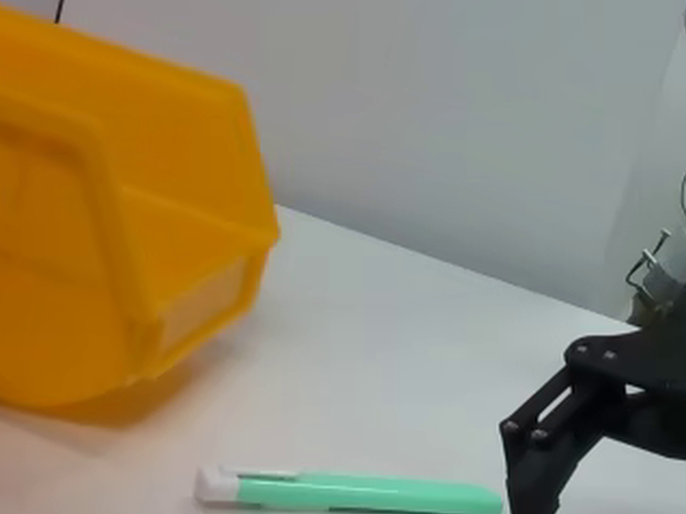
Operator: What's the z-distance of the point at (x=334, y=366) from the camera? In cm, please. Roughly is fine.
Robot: 63 centimeters
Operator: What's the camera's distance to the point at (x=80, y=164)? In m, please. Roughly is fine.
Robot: 0.47 meters
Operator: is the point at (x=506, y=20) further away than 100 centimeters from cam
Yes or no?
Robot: No
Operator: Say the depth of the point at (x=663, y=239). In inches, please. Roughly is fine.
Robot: 82 inches
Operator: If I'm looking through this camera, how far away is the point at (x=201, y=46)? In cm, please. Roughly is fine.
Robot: 89 centimeters
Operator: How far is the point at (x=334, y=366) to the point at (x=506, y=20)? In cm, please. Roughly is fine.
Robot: 32 centimeters
